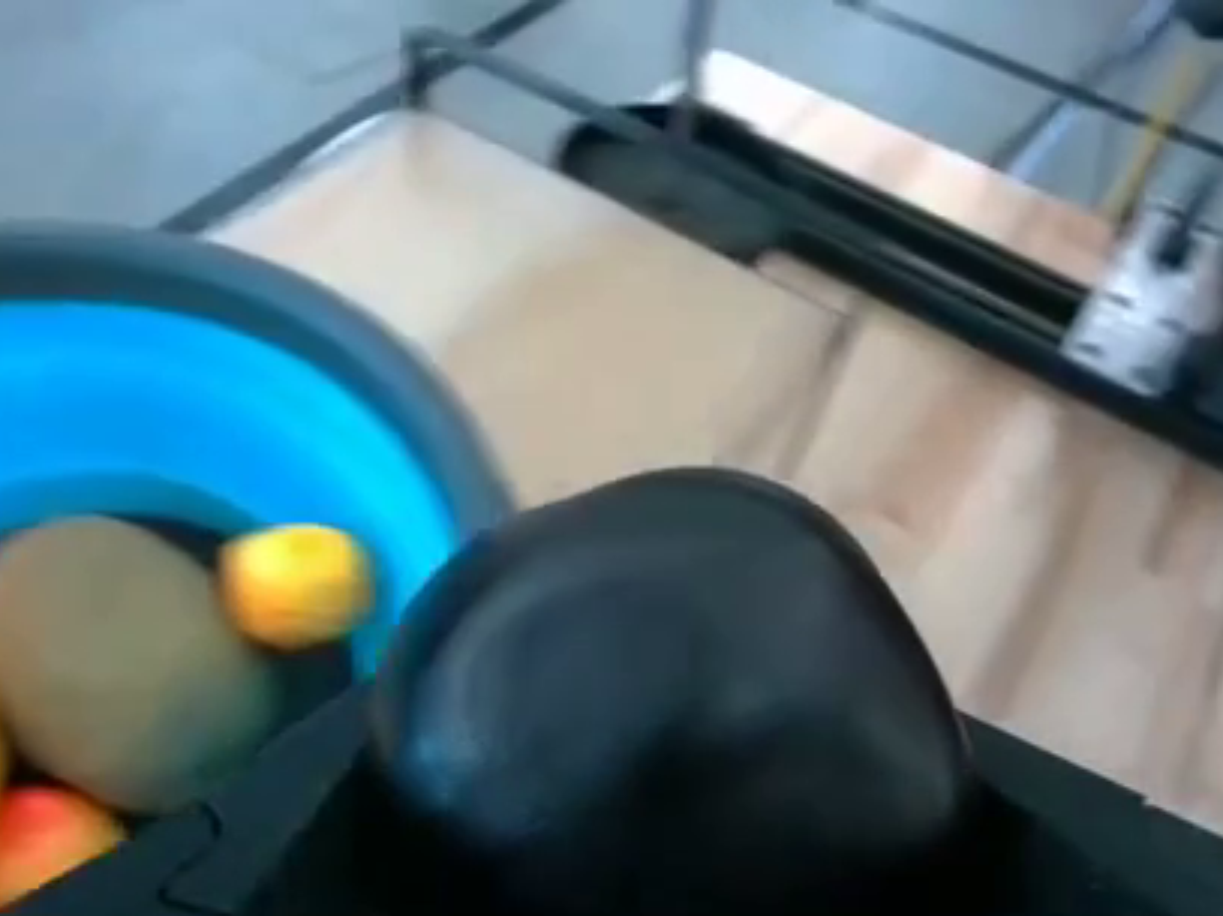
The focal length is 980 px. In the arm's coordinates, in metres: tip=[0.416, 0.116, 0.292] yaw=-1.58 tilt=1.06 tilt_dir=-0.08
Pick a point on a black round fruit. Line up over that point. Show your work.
Black round fruit: pixel (665, 764)
Going straight down, the gripper lands at: (641, 719)
Gap right in the image ≈ -0.006 m (measured parallel to the ground, though from here the point appears right of the landing spot)
Gap up in the image ≈ -0.022 m
Image right, in the arm's axes = (cos(yaw), sin(yaw)) = (cos(-1.58), sin(-1.58)) = (-0.009, -1.000)
Image up, in the arm's axes = (-sin(yaw), cos(yaw)) = (1.000, -0.009)
Move = gap right * image right + gap up * image up = -0.006 * (-0.009, -1.000) + (-0.022) * (1.000, -0.009) = (-0.022, 0.006) m
New position = tip + move = (0.416, 0.116) + (-0.022, 0.006) = (0.394, 0.122) m
Length of the move = sqrt((-0.022)^2 + 0.006^2) = 0.023 m
Lined up before the move (within 0.02 m)? 0.023 >= 0.02, so no
